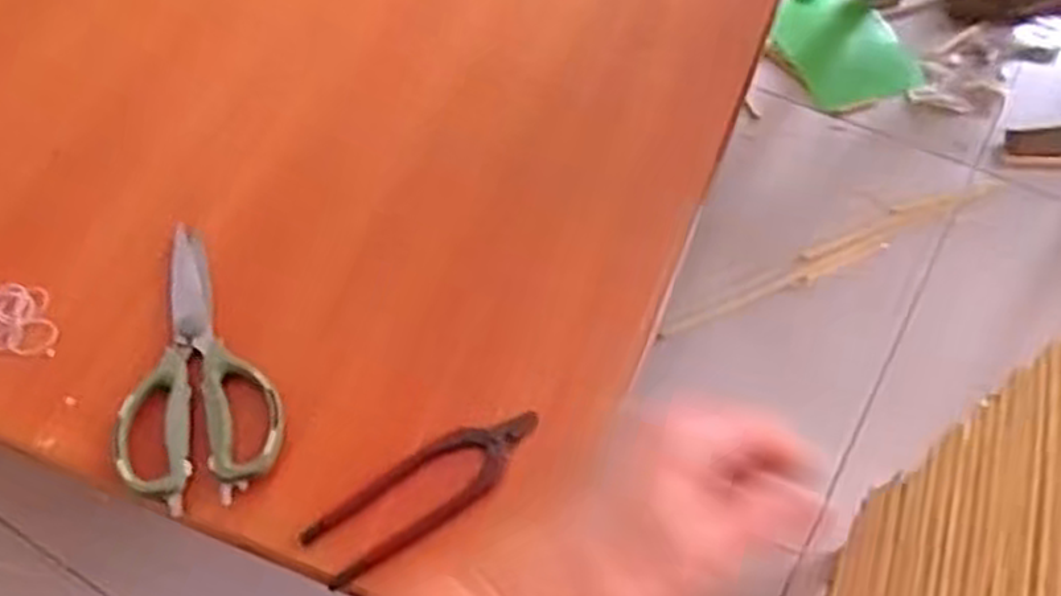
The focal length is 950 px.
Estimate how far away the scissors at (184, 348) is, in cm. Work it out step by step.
Opposite edges: (199, 237), (122, 482)
True size across the view ≈ 16.4 cm
Size in pixels = √((199 − 122)² + (482 − 237)²) = 257 px
Depth = focal length × true size / size in pixels = 950 × 16.4 / 257 = 60.6 cm
